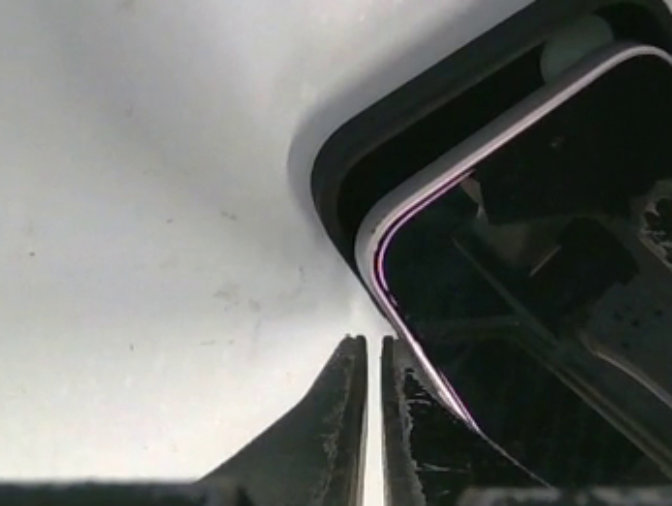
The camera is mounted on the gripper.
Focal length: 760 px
Query: Distance between the spot at pixel (413,144) and the spot at pixel (272,278) please
Report lengths in centimeters. A rough figure will do.
Result: Approximately 4 centimeters
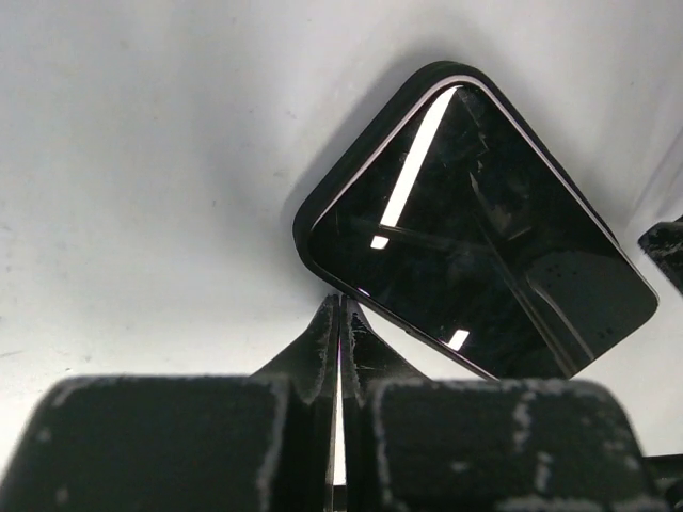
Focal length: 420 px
Query: Distance between the spot at pixel (41,125) and the spot at pixel (226,312) please
Report lengths in centimeters. A rough figure will do.
Result: Approximately 7 centimeters
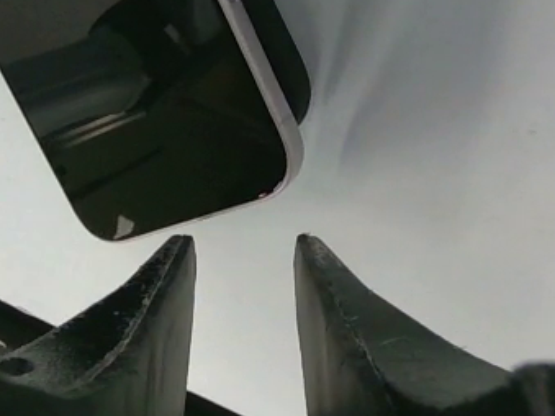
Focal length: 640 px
Query: Distance between the spot at pixel (56,238) and the spot at pixel (100,236) please
Report lengths in centimeters. A rough figure will do.
Result: Approximately 4 centimeters
